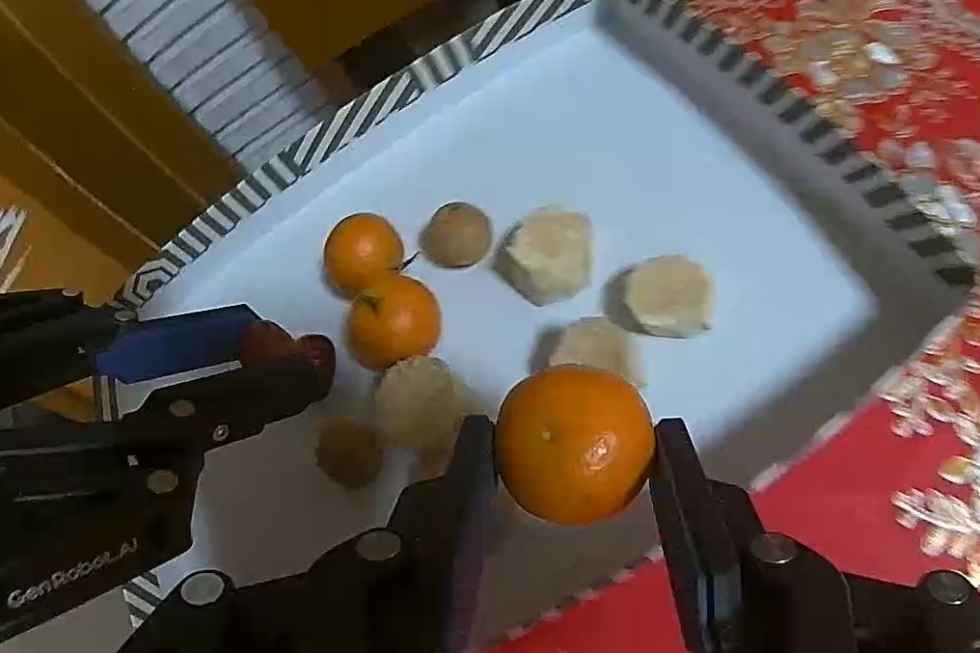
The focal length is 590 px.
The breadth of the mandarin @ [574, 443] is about three centimetres.
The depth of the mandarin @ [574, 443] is eleven centimetres.
